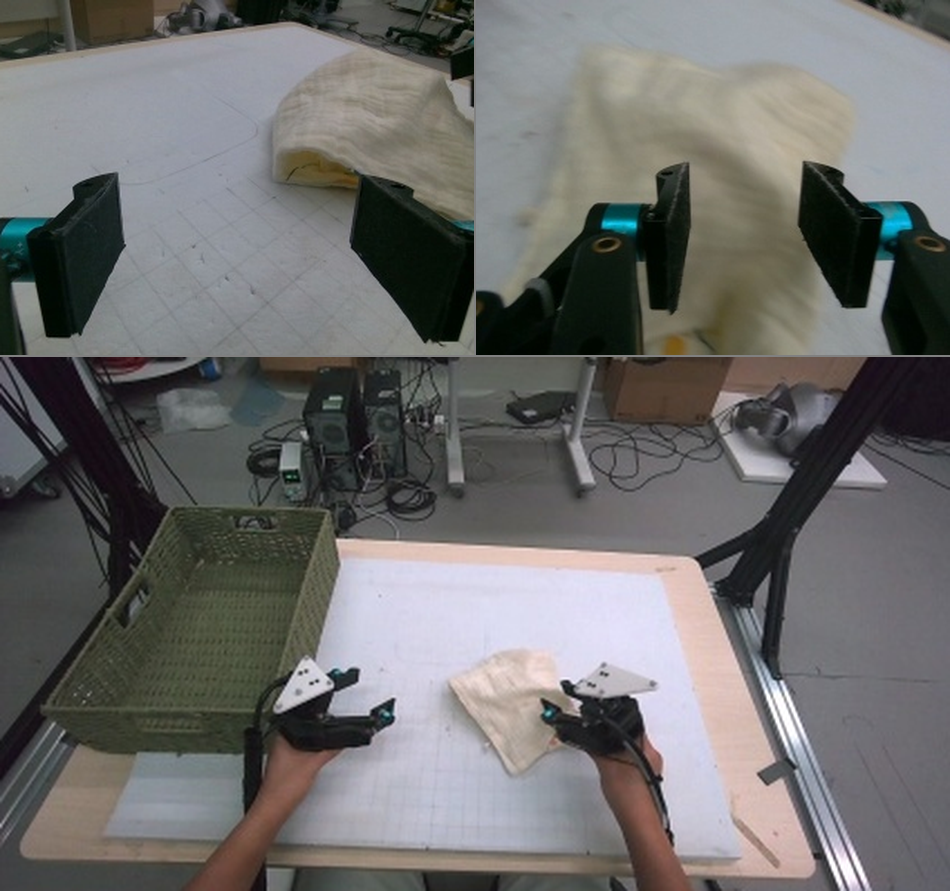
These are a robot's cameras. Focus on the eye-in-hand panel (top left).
Q1. Which is more close to camera, the cloth at (387,126) or the spot at pixel (80,100)?
A1. cloth at (387,126)

Q2. how much further back is the spot at pixel (57,41) compared to the spot at pixel (183,41)
(Unit: cm) Roughly is fine.
A2. 154

Q3. Range to the spot at pixel (440,296) (cm)? Roughly is fine.
A3. 7

Q4. Compare the spot at pixel (2,214) with the spot at pixel (75,46): which one is closer to the camera?
A4. spot at pixel (2,214)

Q5. Calculate the distance from the spot at pixel (183,41) to the spot at pixel (440,296). (Unit: cm) Roughly is fine.
A5. 44

Q6. Is the gap between the camera and the spot at pixel (403,160) smaller than 39 cm? Yes or no?
A6. yes

Q7. how far the cloth at (387,126) from the spot at pixel (75,46)
(Unit: cm) Roughly is fine.
A7. 194

